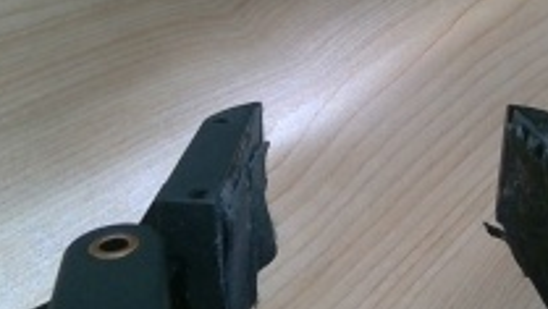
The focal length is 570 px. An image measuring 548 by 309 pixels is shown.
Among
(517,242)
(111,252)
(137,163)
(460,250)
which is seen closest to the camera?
(111,252)

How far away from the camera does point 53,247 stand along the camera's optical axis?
173 millimetres

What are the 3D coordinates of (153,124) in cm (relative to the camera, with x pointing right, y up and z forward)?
(-4.0, 1.0, 19.7)

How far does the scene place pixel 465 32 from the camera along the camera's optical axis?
0.258m

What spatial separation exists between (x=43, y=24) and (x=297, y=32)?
0.093 m

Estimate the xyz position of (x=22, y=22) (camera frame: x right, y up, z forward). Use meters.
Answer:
(-0.084, 0.045, 0.199)

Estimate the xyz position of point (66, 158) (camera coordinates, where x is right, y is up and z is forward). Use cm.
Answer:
(-6.4, -0.1, 18.4)

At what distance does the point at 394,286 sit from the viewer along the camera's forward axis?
0.646ft

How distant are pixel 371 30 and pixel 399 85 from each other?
2.8 centimetres

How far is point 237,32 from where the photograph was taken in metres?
0.222

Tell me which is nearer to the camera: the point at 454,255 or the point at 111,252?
the point at 111,252

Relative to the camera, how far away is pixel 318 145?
0.212m

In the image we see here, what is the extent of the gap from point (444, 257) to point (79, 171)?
0.130 meters

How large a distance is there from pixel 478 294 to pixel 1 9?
19.5cm

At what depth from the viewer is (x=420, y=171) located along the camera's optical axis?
0.220 metres

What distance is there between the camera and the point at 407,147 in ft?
0.729

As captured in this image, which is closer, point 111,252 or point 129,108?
point 111,252

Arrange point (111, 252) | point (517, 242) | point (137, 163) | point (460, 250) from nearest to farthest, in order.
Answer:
point (111, 252), point (517, 242), point (137, 163), point (460, 250)

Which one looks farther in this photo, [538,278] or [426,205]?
[426,205]

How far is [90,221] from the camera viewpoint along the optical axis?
178 mm

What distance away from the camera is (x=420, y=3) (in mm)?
258

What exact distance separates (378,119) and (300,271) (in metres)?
0.071

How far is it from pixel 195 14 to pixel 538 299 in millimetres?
171
